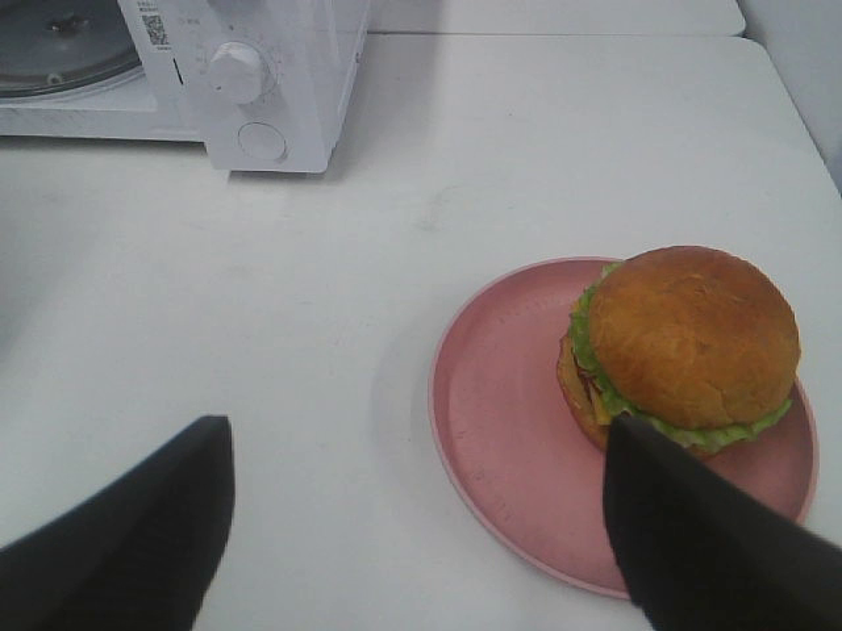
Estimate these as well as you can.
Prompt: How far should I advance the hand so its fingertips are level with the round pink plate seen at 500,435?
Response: About 22.6 centimeters.

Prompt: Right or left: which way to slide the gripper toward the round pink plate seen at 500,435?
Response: Right.

